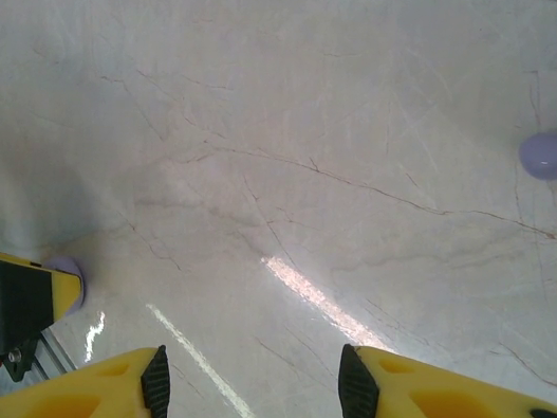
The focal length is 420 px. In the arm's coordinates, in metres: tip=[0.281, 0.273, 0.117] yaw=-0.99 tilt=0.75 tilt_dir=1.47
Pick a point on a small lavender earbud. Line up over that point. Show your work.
Small lavender earbud: at (551, 155)
Where the gripper would land: (398, 287)
Error right in the image ~ 0.054 m
Error up in the image ~ 0.051 m
Image right, in the arm's axes = (cos(yaw), sin(yaw)) = (cos(-0.99), sin(-0.99)) = (0.549, -0.836)
Image up, in the arm's axes = (-sin(yaw), cos(yaw)) = (0.836, 0.549)
Move = error right * image right + error up * image up = 0.054 * (0.549, -0.836) + 0.051 * (0.836, 0.549) = (0.072, -0.017) m
Goal = tip + move = (0.281, 0.273) + (0.072, -0.017) = (0.353, 0.256) m
Length of the move = sqrt(0.072**2 + (-0.017)**2) = 0.074 m
Lined up already (within 0.02 m)? 0.074 >= 0.02, so no
